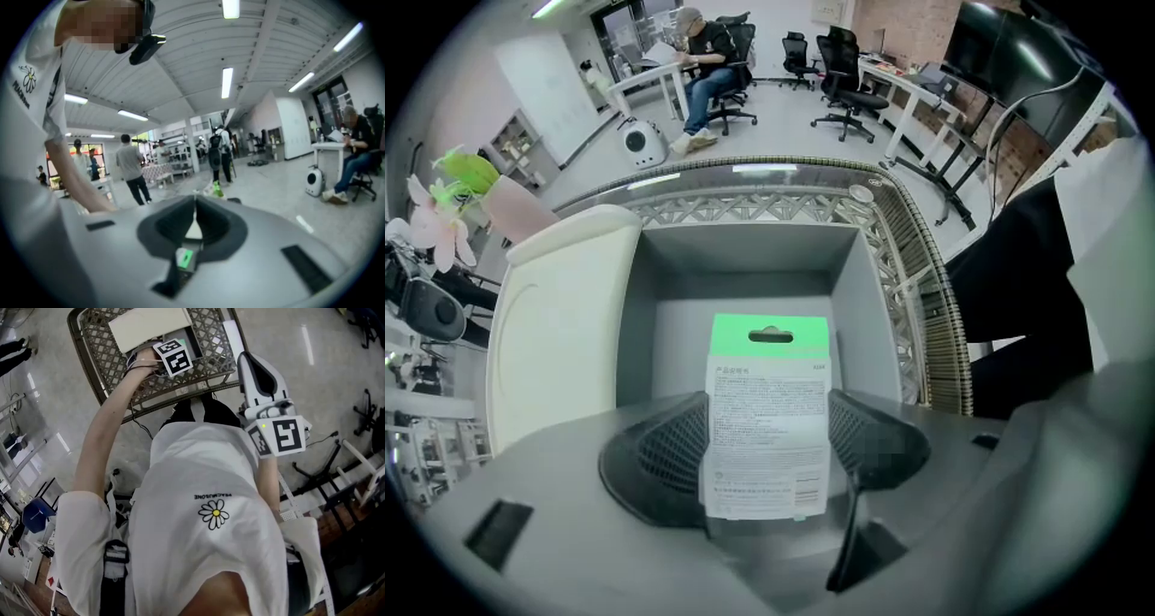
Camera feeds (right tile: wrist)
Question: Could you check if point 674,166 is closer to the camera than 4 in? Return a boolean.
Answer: False

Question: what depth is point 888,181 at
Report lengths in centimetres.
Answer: Around 22.0 cm.

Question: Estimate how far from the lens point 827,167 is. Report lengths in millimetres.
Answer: Around 219 mm.

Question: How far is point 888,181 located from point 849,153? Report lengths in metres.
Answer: Around 1.715 m.

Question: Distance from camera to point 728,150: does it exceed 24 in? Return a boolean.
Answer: True

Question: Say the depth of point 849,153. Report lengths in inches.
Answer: Around 51.4 in.

